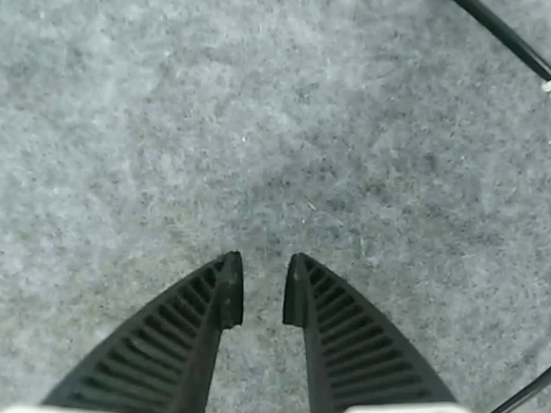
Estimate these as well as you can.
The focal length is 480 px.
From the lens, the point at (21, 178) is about 0.141 m away.
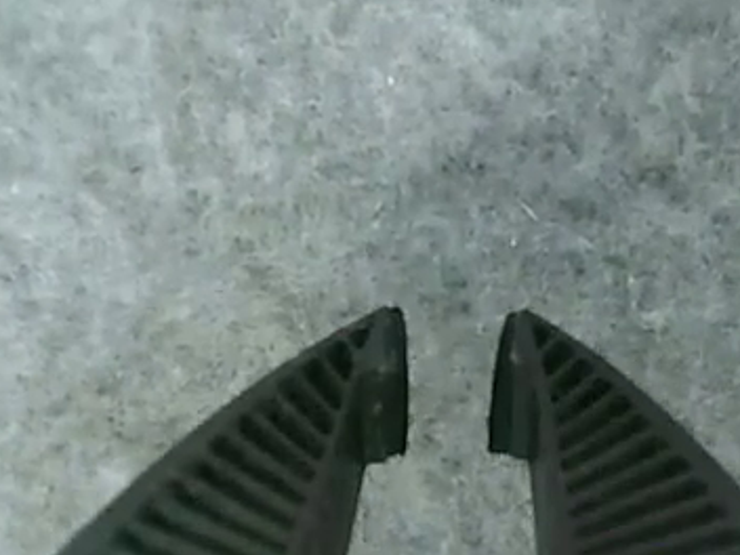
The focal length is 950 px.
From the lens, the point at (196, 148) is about 0.148 m away.
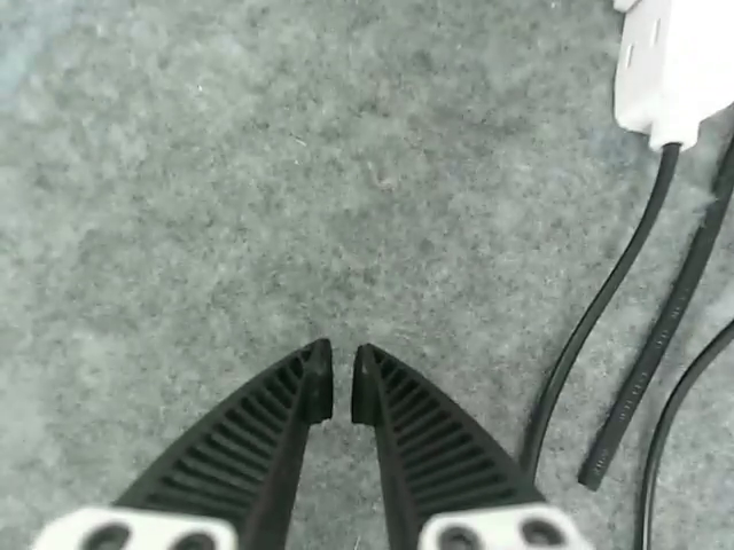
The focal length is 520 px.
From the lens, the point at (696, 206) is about 0.148 m away.
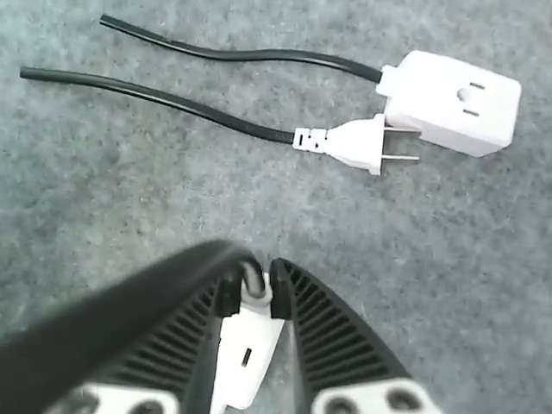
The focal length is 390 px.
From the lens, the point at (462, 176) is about 0.172 m away.
